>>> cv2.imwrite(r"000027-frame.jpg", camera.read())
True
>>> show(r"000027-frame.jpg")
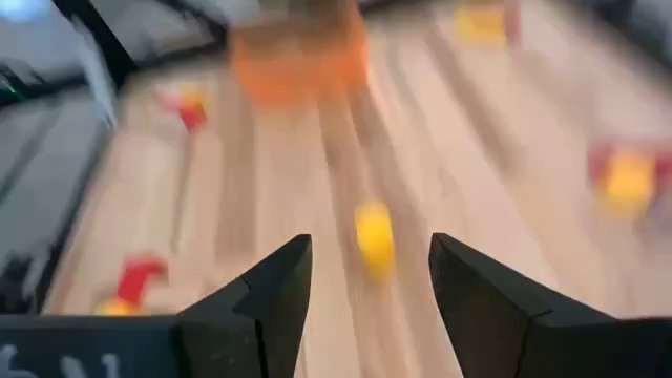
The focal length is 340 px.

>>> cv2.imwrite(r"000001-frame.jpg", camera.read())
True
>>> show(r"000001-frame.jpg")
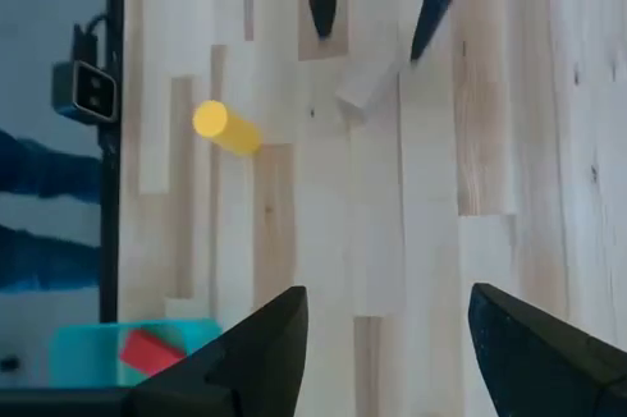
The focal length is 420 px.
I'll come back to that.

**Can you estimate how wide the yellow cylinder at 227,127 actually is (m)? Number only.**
0.028

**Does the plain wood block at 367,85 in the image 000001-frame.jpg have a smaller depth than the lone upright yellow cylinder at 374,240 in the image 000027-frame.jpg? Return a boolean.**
False

